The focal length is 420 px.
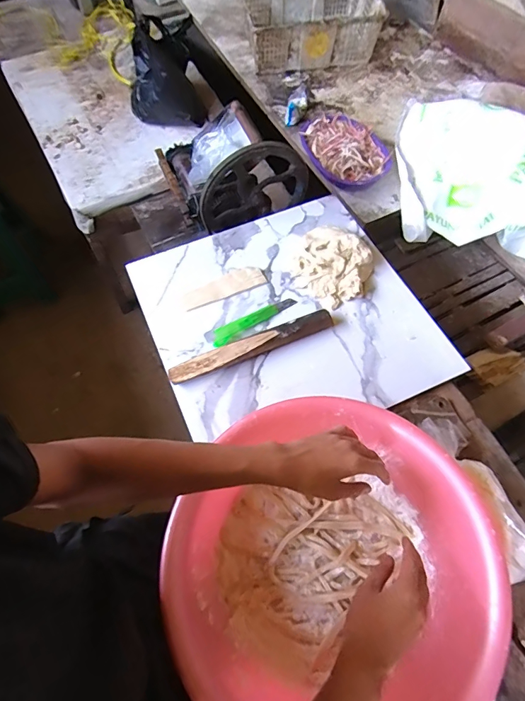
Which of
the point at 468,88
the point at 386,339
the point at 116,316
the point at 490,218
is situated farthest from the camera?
the point at 116,316

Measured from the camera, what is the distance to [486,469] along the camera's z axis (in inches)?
24.55

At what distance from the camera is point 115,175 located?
4.443ft

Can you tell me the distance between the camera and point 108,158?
137.9 cm

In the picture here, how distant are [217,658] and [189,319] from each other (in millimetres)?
531

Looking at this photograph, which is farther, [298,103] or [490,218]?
[298,103]

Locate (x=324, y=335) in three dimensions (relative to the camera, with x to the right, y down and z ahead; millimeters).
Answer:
(115, -28, 774)

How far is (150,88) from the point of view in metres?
1.35

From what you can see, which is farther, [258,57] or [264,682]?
[258,57]

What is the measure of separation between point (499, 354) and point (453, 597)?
0.81 m

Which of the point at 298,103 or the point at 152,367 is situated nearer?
the point at 298,103

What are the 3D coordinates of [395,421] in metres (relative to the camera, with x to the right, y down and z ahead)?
(0.189, 0.101, 0.591)

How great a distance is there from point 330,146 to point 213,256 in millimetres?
633

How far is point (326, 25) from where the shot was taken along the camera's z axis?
145.5cm

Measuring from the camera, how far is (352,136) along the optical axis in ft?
4.12

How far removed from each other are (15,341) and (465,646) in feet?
5.95

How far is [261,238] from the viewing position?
0.90 metres

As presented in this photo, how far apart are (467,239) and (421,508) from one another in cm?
81.3

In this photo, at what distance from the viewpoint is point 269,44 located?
1.47m

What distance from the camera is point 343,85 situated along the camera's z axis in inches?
59.61

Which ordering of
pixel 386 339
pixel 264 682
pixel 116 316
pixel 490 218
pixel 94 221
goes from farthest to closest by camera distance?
pixel 116 316
pixel 94 221
pixel 490 218
pixel 386 339
pixel 264 682

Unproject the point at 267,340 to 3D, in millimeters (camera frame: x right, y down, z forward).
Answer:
(8, -17, 737)

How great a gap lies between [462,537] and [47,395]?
1.63m
